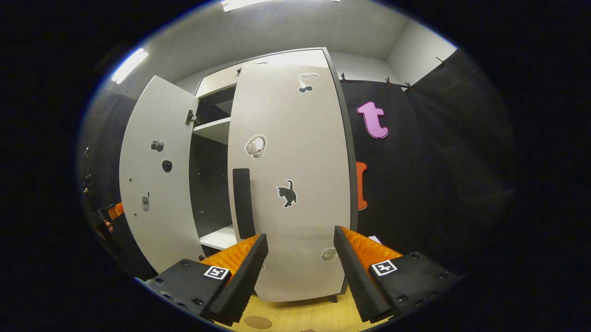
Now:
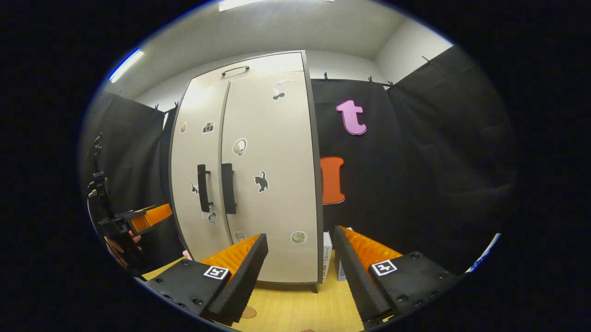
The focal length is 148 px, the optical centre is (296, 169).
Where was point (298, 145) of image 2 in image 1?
[331, 146]
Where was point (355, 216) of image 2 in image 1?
[378, 223]
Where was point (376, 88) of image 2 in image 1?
[394, 89]
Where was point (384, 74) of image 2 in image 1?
[398, 76]
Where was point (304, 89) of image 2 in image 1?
[332, 84]
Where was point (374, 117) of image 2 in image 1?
[395, 120]
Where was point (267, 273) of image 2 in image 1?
[287, 291]
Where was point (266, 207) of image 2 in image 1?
[293, 221]
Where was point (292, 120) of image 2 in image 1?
[323, 118]
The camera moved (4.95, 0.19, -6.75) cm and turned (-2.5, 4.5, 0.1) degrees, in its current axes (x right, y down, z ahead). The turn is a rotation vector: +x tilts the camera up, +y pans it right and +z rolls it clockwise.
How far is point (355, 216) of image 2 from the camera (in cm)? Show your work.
Same point in image 1: (378, 223)
Lens distortion: too large to triangulate
Depth by eye ~ 84.3 cm
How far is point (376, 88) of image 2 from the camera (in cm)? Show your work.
Same point in image 1: (394, 89)
Lens distortion: too large to triangulate
Depth by eye ~ 87.8 cm
